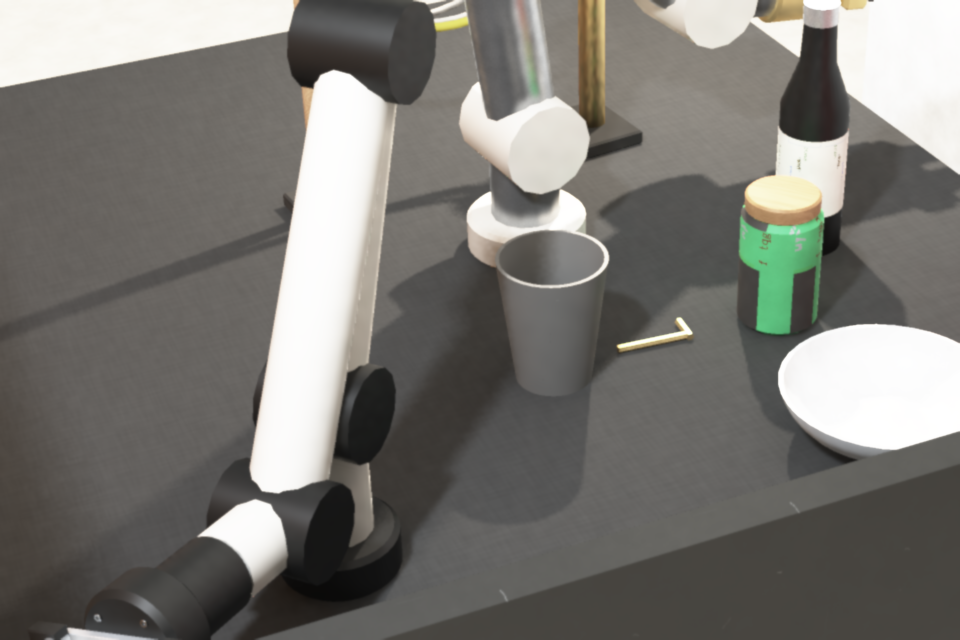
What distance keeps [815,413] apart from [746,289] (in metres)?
0.143

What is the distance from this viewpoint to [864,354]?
144.9 cm

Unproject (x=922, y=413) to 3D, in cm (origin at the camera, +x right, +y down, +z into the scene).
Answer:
(34.3, 7.3, 141.3)

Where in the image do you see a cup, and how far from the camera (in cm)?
[552, 313], 140.3 cm

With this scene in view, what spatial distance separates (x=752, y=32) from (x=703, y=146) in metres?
0.282

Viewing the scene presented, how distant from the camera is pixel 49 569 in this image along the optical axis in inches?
51.26

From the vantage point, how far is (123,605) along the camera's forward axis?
1.039 metres

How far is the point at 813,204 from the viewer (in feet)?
4.785

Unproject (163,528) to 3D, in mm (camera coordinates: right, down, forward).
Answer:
(-232, 153, 1336)

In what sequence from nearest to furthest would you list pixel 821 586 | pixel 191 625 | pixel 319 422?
1. pixel 821 586
2. pixel 191 625
3. pixel 319 422

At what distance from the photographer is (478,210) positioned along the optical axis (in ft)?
5.401

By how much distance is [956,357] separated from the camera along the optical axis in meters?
1.422

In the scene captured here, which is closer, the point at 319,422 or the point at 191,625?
the point at 191,625

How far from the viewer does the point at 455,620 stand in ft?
2.295

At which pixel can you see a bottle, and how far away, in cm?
(817, 116), 154.8 cm

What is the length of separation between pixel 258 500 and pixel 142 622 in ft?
0.460

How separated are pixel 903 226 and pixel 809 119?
17.6 centimetres

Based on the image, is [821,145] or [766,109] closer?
[821,145]

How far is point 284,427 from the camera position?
1152 mm
